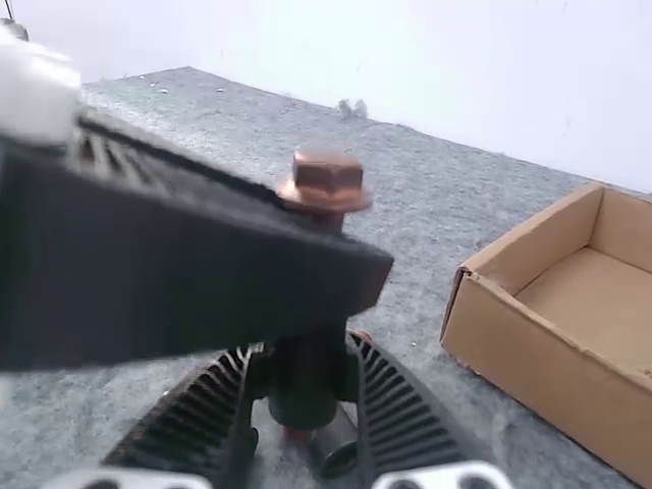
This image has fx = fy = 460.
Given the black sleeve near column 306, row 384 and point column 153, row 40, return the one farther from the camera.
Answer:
point column 153, row 40
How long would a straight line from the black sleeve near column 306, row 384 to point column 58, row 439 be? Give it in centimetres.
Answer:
approximately 10.3 cm
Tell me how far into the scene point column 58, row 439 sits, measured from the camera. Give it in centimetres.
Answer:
approximately 16.0 cm
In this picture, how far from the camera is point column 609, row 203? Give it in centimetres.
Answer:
approximately 26.5 cm
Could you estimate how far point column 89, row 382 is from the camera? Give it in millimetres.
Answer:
approximately 180 mm
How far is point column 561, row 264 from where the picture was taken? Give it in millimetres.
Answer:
approximately 267 mm
